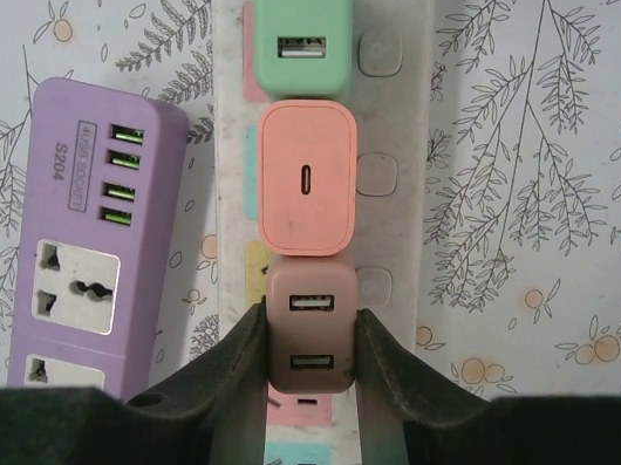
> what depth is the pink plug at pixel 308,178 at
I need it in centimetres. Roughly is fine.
Looks like 13cm.
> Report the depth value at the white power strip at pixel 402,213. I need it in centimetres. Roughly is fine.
The camera is 17cm from the white power strip at pixel 402,213.
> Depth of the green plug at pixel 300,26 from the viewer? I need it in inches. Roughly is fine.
It's about 5in away.
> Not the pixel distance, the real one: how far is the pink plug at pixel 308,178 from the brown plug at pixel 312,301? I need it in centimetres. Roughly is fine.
3cm or so.
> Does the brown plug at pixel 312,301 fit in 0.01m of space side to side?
no
